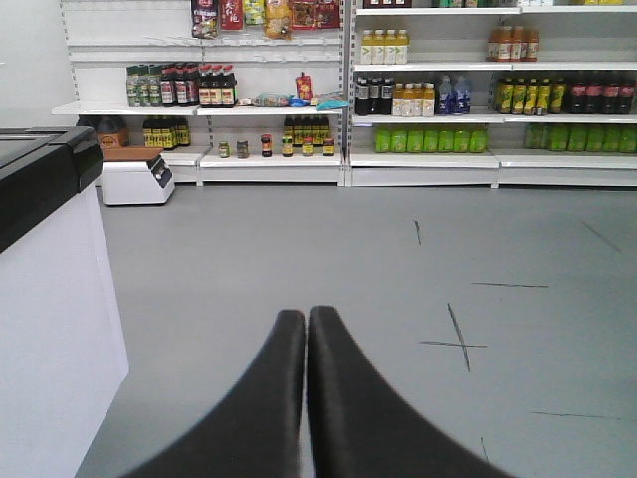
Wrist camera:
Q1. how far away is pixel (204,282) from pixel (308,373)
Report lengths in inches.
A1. ~76.8 in.

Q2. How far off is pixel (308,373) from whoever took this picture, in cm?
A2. ~10.3 cm.

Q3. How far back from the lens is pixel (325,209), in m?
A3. ~2.713 m.

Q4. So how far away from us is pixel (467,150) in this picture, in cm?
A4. ~314.8 cm.

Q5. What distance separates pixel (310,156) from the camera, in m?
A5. ~3.142 m.

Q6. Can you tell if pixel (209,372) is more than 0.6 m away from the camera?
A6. Yes.

